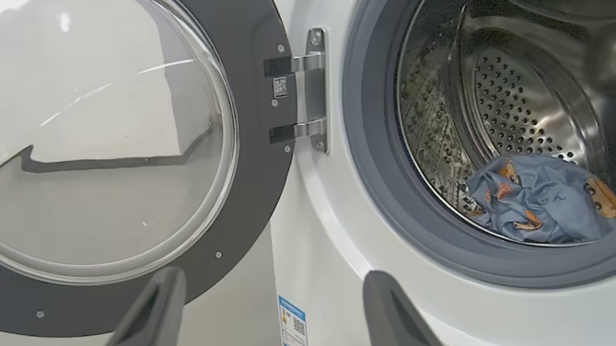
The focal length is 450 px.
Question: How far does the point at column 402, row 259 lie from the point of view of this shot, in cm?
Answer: About 50.4 cm

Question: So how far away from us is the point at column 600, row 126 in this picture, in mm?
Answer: About 643 mm

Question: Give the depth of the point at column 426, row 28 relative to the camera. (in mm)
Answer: About 598 mm

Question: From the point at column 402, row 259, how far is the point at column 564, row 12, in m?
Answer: About 0.383 m

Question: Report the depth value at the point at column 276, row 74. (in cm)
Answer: About 48.7 cm

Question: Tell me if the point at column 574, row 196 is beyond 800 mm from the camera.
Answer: No

